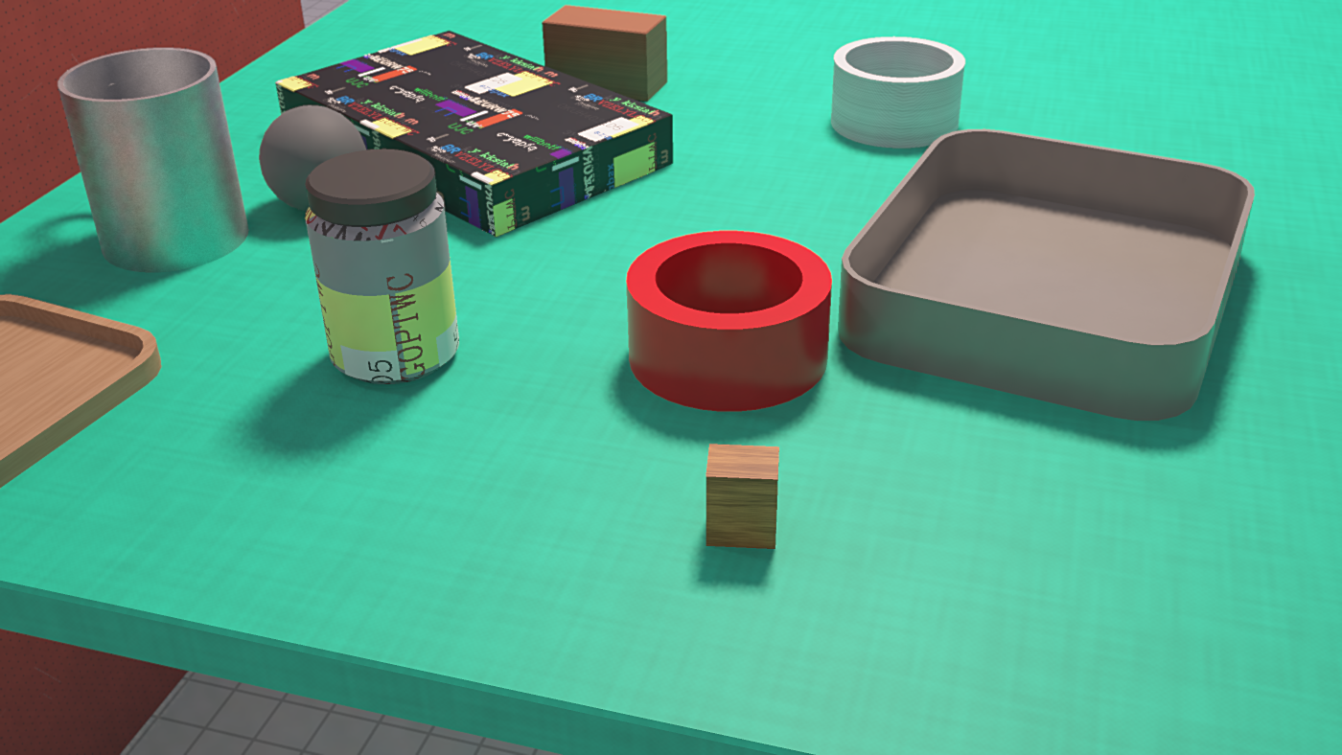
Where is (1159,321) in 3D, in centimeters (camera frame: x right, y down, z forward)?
(26.6, -3.1, 75.7)

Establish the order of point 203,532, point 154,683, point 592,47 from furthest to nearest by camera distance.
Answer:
point 154,683, point 592,47, point 203,532

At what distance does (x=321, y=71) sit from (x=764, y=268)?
0.432m

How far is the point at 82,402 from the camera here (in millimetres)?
686

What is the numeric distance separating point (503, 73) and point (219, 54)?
23.50 inches

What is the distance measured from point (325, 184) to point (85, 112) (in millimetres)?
196

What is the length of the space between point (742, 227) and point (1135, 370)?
0.282 metres

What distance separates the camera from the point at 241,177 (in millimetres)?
941

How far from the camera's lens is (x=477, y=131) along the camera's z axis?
0.908 meters

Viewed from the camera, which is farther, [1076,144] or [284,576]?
[1076,144]

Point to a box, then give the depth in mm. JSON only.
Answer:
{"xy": [491, 125], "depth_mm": 916}

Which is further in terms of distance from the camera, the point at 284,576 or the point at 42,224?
the point at 42,224

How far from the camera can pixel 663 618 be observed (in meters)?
0.569

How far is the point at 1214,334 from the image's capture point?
2.370 feet

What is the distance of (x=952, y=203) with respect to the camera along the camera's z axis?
0.884m

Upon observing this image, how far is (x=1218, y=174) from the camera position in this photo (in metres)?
0.826

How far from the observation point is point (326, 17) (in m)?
1.225

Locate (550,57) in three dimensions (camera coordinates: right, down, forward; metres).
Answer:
(-0.091, -0.244, 1.054)
